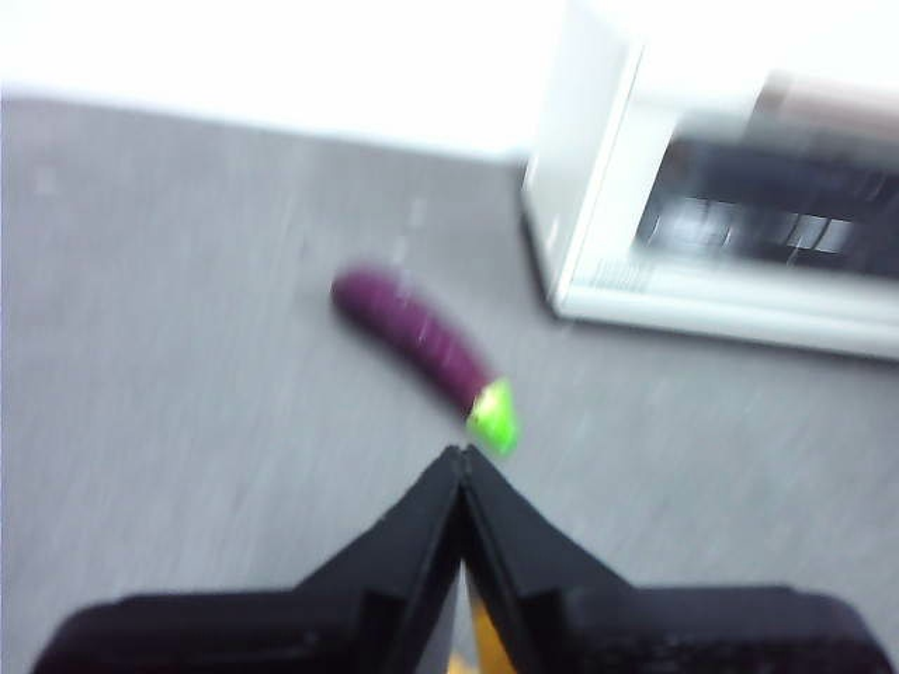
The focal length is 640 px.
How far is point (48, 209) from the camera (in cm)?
49.5
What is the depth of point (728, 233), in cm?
41.7
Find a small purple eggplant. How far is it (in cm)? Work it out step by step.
Position in the image: (417, 339)
Endpoints: (417, 371), (455, 328)
Size in pixels = sqrt((455 - 417)^2 + (371 - 328)^2) = 57 px
Real size ≈ 3.5 cm
Depth = focal length * real size / size in pixels = 640 * 3.5 / 57 = 39.3 cm
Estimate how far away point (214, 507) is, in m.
0.297
